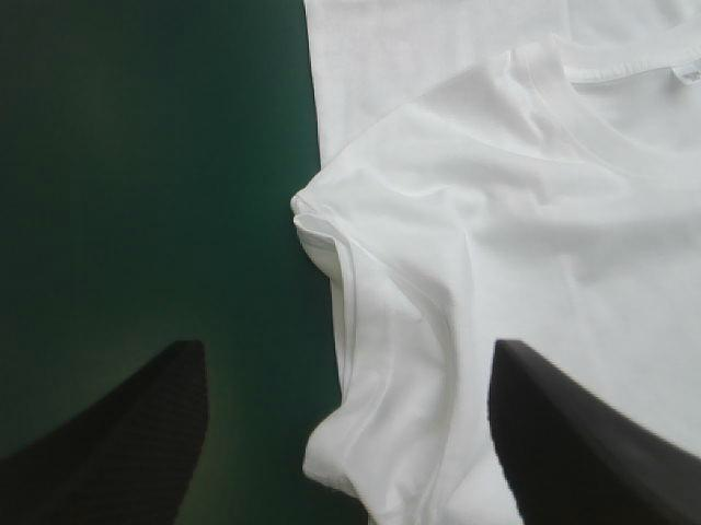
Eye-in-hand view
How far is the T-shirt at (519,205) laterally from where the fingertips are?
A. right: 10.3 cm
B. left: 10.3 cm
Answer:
A
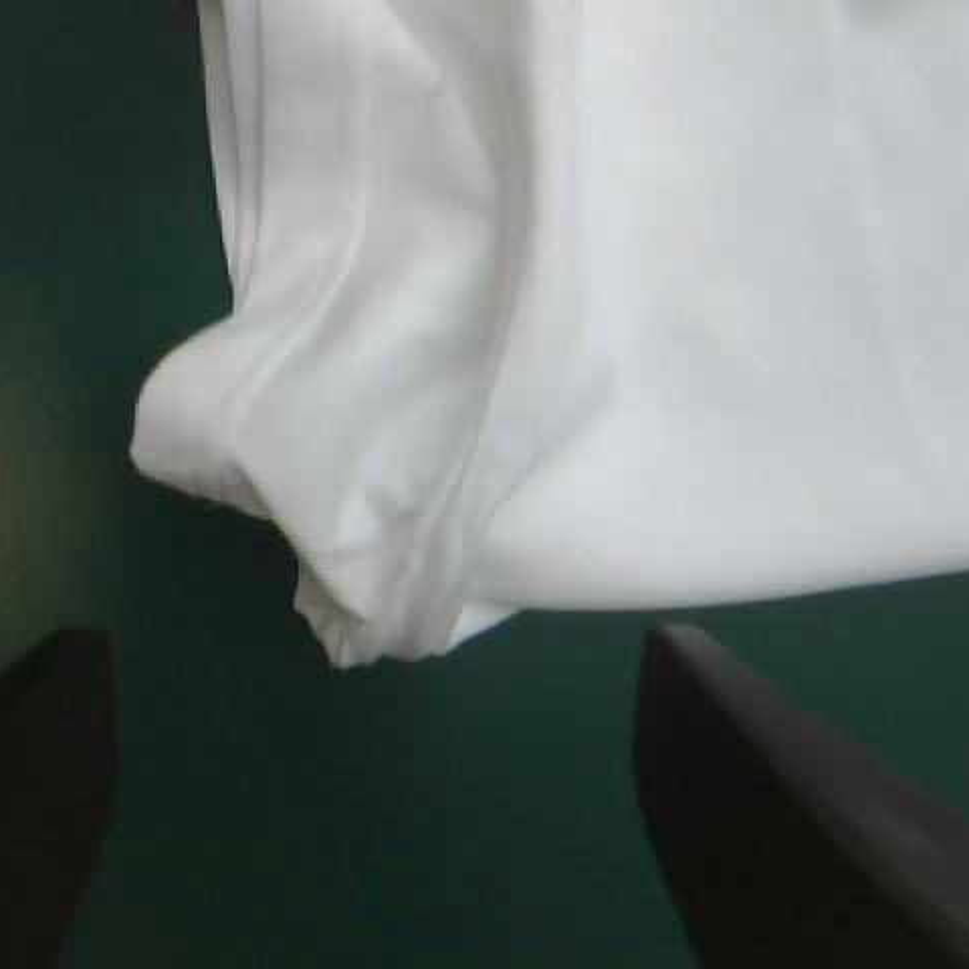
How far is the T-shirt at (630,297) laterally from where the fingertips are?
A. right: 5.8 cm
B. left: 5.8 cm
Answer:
A
